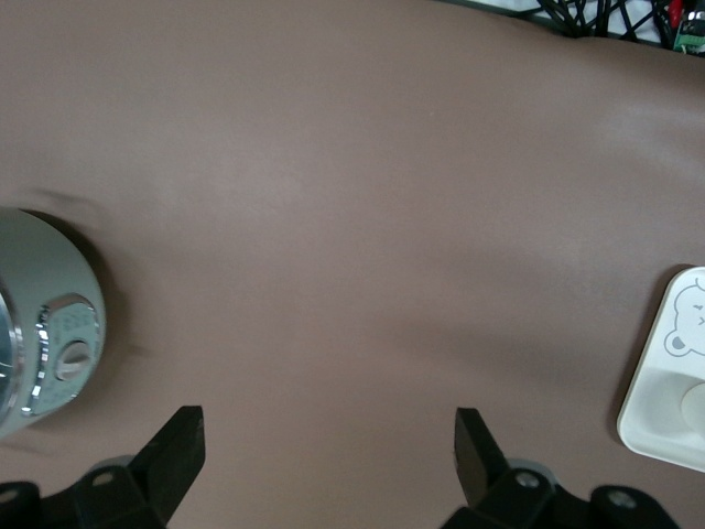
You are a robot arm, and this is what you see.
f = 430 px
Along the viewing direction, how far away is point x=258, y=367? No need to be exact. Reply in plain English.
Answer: It's 50 centimeters away.
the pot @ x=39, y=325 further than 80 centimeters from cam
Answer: No
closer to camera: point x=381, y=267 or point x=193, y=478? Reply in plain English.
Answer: Closer: point x=193, y=478
